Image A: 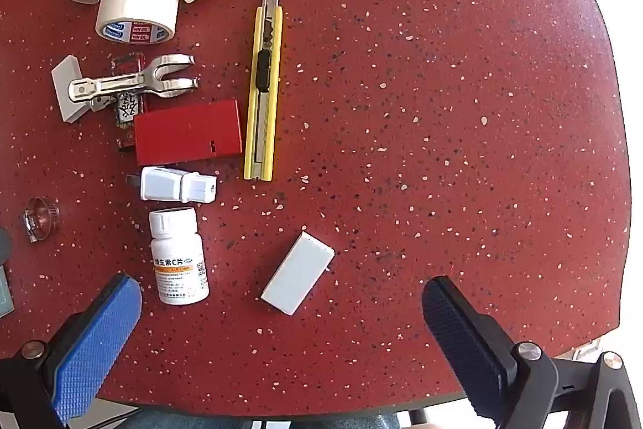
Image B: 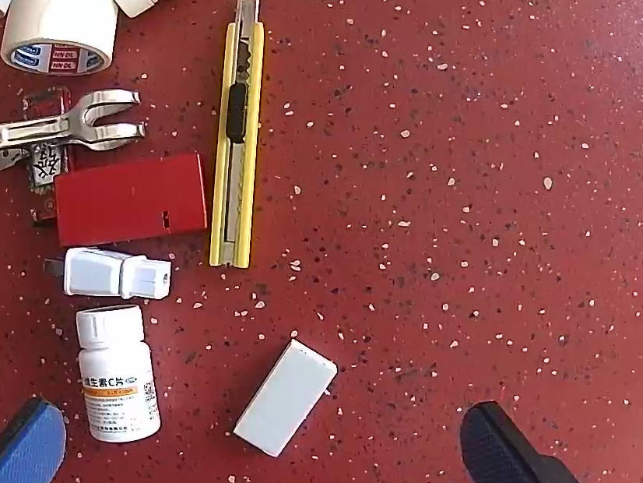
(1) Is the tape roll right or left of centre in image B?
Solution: left
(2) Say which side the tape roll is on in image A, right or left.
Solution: left
